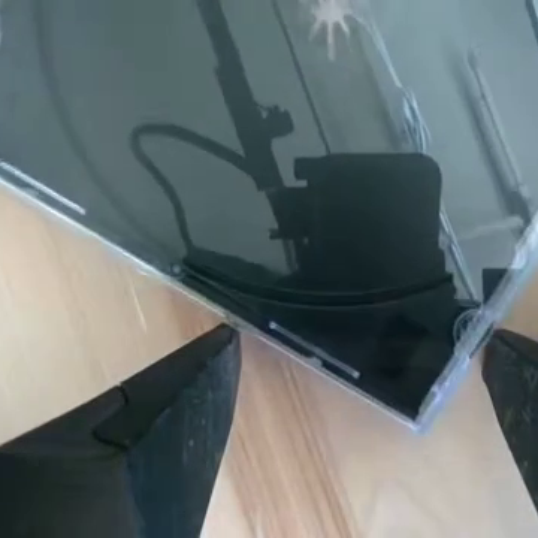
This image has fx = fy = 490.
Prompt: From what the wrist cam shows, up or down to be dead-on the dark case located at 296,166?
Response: Shift up.

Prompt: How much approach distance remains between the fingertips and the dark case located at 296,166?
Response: About 1.0 centimetres along the axis.

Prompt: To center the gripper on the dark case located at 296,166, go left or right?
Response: Hmm, left.

